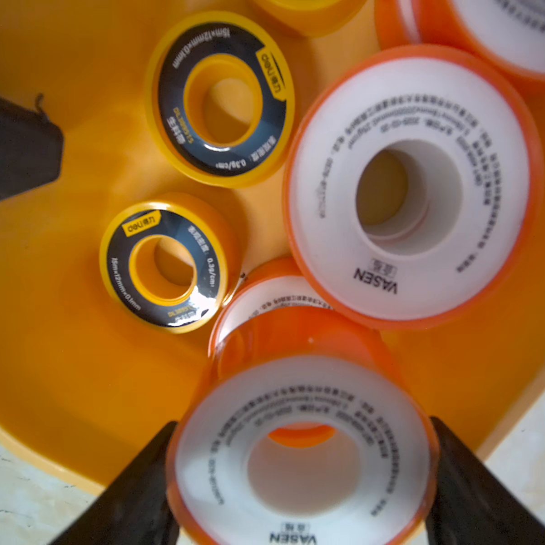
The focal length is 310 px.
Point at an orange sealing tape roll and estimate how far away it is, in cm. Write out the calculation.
Position in the image: (424, 106)
Edge pixels: (335, 85), (491, 290)
Size in the image = √((491 − 335)² + (290 − 85)²) = 258 px
Actual size ≈ 7.3 cm
Distance from the camera = focal length × actual size / size in the image = 310 × 7.3 / 258 = 8.8 cm
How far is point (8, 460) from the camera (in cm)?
18.5
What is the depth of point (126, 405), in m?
0.12
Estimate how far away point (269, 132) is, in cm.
12.0
